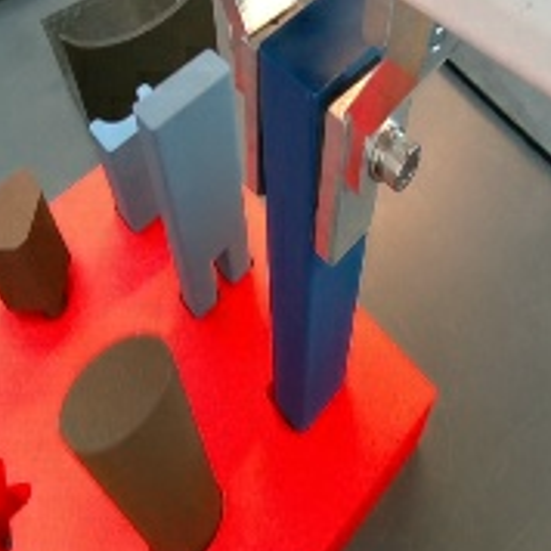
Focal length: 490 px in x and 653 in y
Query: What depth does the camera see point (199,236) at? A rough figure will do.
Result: The z-distance from the camera to point (199,236) is 233 millimeters.
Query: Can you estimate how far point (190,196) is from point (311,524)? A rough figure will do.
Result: A string stretched from point (311,524) to point (190,196) would measure 122 millimeters.
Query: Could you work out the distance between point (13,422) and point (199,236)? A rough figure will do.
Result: The actual distance between point (13,422) and point (199,236) is close to 119 millimeters.
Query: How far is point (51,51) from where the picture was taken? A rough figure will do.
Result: The depth at point (51,51) is 472 millimeters.
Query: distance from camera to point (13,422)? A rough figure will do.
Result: The camera sees point (13,422) at a depth of 242 millimeters.
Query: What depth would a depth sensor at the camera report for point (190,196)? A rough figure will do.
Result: The z-distance from the camera to point (190,196) is 215 millimeters.
